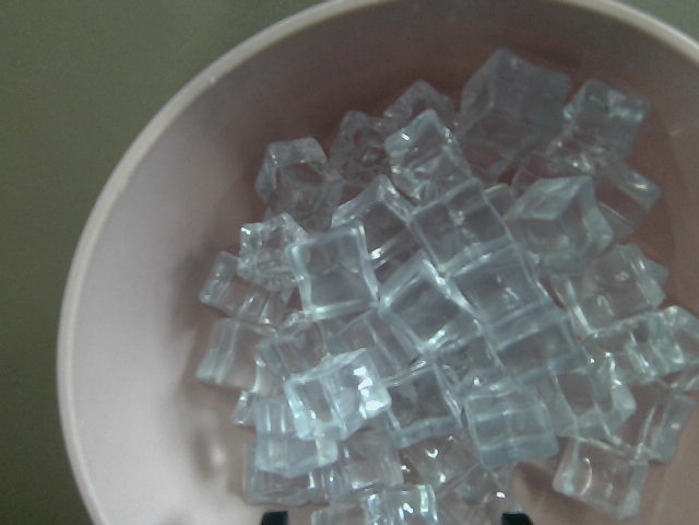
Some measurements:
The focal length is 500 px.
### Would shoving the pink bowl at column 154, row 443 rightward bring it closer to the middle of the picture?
yes

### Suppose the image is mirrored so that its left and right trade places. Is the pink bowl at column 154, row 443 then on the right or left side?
right

